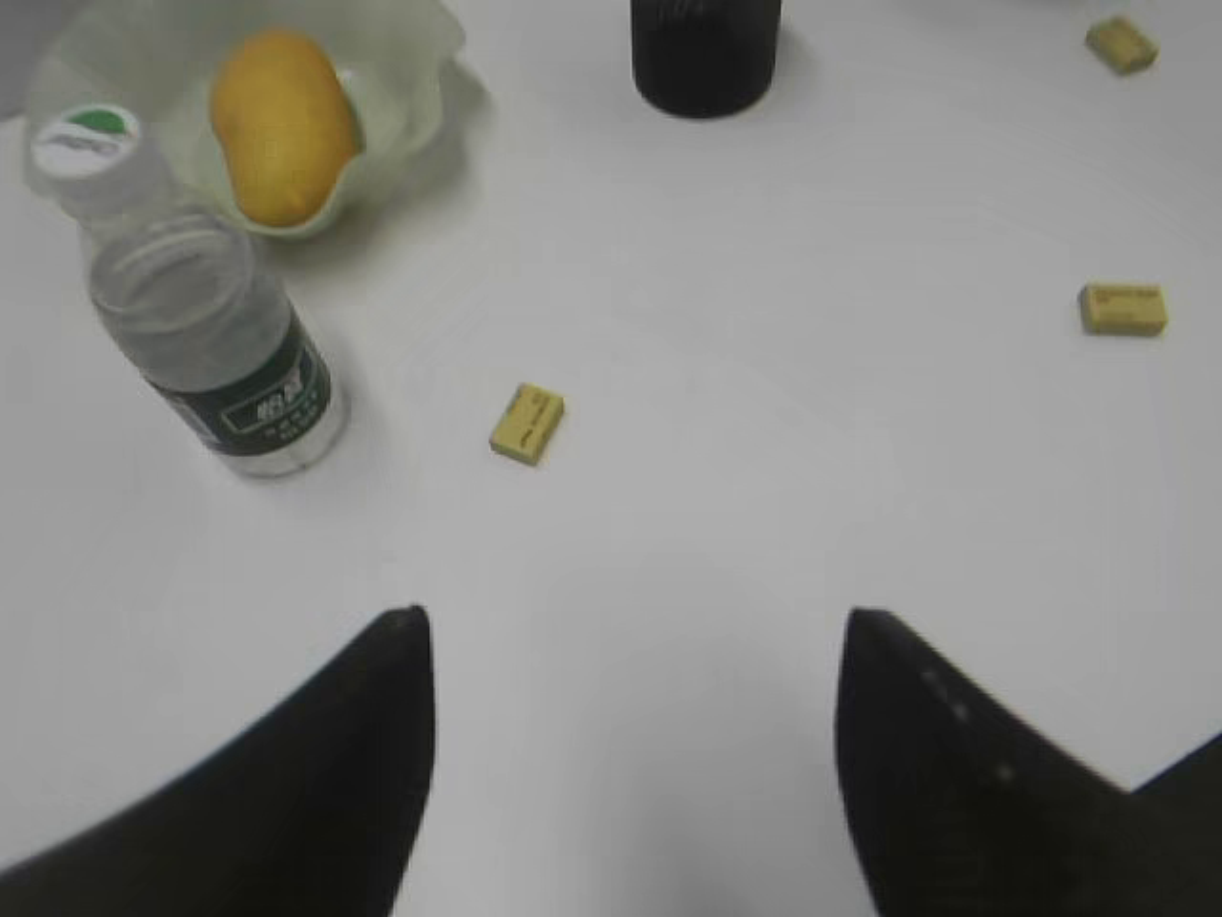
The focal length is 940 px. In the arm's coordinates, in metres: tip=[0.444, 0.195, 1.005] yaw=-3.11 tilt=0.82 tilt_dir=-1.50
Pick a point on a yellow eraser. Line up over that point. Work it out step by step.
Yellow eraser: pixel (524, 430)
Spot straight below the gripper: (647, 814)
Offset right in the image: about -0.051 m
Offset up in the image: about 0.151 m
Image right, in the arm's axes = (cos(yaw), sin(yaw)) = (cos(-3.11), sin(-3.11)) = (-1.000, -0.032)
Image up, in the arm's axes = (-sin(yaw), cos(yaw)) = (0.032, -1.000)
Move = offset right * image right + offset up * image up = -0.051 * (-1.000, -0.032) + 0.151 * (0.032, -1.000) = (0.056, -0.149) m
Goal = tip + move = (0.444, 0.195) + (0.056, -0.149) = (0.500, 0.046) m
Distance to move = sqrt(0.056^2 + (-0.149)^2) = 0.159 m
Already lined up (within 0.02 m)? 0.159 >= 0.02, so no
